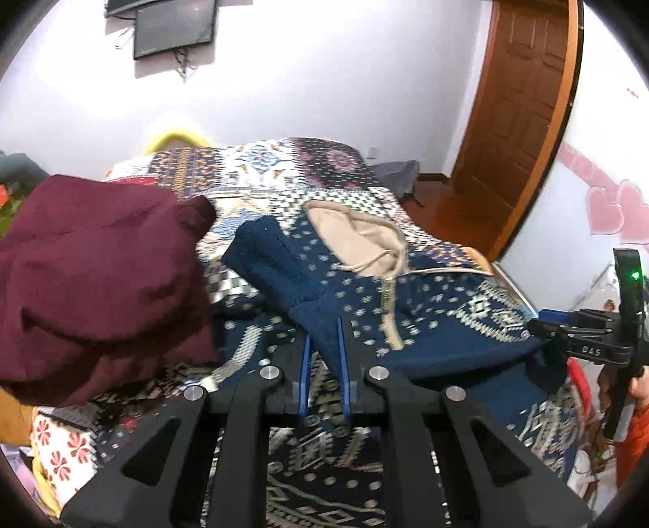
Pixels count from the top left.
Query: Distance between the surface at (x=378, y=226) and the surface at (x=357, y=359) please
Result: Roughly 39.6 cm.
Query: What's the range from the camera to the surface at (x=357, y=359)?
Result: Roughly 8.6 cm.
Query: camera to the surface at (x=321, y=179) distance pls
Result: Roughly 59.8 cm.
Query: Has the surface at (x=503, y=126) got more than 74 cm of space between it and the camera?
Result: Yes.
